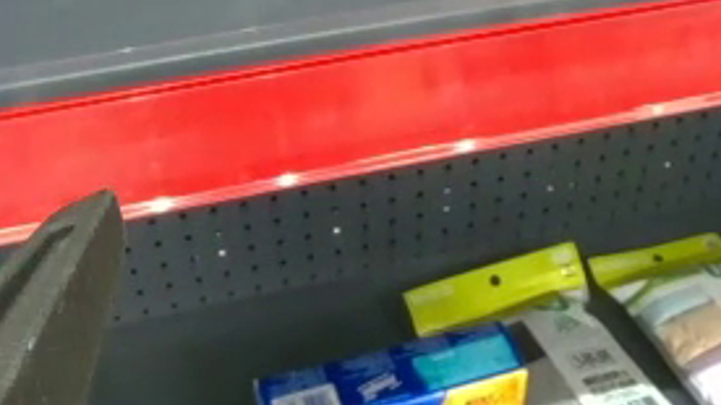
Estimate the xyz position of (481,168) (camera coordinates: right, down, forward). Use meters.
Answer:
(0.108, -0.029, 0.753)

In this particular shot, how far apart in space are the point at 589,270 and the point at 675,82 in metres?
0.479

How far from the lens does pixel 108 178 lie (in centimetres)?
27.1

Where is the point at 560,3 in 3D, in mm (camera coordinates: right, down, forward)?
(67, -66, 288)

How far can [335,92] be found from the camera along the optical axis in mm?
277

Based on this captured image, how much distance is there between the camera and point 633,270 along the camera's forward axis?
0.754 metres

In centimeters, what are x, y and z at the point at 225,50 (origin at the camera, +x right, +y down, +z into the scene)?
(-4.1, -4.7, 27.0)

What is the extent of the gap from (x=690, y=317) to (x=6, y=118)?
58.3cm

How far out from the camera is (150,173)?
0.896 feet

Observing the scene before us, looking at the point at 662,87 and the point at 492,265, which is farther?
the point at 492,265

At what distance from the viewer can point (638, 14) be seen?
11.48 inches

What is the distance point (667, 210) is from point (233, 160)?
66.1 centimetres

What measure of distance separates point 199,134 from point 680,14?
169 millimetres

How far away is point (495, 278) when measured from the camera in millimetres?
728

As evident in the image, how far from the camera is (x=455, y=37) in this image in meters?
0.283

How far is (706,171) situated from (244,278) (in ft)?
1.502

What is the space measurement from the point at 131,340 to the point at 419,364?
32.1 centimetres

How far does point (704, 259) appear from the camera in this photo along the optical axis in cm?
75.4

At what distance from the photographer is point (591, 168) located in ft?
2.585

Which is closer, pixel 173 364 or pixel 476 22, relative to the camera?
pixel 476 22

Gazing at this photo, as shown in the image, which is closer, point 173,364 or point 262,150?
point 262,150
